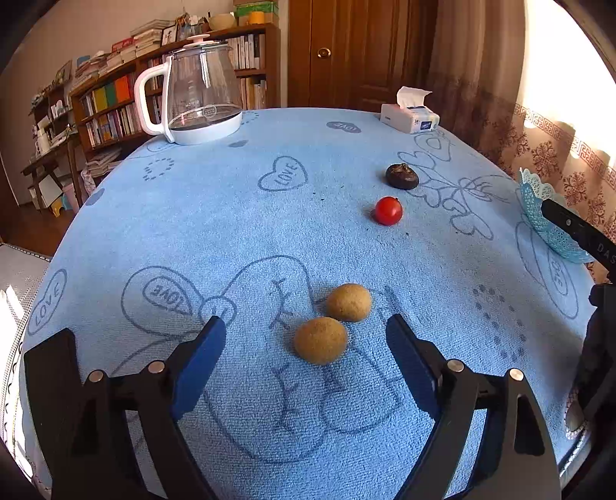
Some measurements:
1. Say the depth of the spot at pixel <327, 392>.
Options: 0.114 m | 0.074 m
0.114 m
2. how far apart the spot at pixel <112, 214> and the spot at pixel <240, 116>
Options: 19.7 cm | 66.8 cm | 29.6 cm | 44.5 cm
29.6 cm
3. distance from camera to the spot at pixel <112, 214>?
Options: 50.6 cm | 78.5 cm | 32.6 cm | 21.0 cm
21.0 cm
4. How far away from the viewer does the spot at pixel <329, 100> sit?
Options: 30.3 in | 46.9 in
46.9 in
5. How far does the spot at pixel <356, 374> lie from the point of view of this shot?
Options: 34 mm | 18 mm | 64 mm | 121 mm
121 mm
